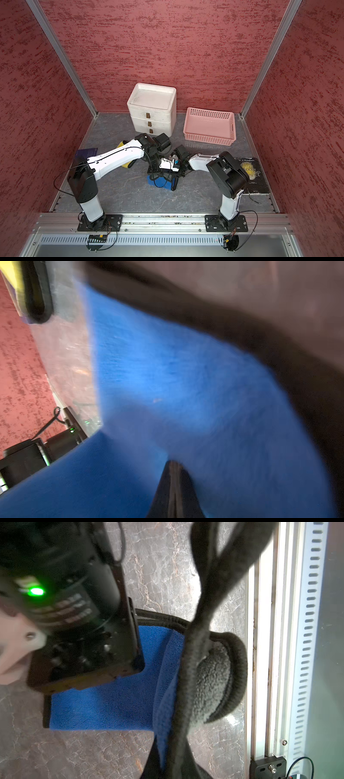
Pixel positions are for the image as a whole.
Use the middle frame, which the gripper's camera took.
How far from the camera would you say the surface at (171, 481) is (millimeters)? 76 mm
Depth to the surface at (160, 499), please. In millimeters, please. 65 mm
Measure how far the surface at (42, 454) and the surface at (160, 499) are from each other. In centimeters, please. 37.4 cm
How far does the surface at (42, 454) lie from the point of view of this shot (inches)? 12.2 in
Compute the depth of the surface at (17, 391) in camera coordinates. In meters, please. 0.520 m
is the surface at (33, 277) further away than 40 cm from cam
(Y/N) N
